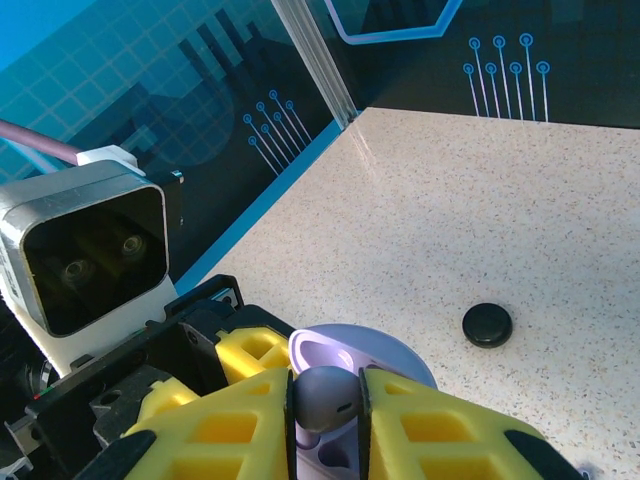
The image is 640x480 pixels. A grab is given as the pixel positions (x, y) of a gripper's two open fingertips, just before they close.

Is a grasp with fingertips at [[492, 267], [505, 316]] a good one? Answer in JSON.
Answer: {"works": false, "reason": "finger_hits_object"}

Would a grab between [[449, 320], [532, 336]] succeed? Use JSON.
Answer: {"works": true}

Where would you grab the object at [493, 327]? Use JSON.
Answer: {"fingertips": [[455, 337], [522, 319]]}

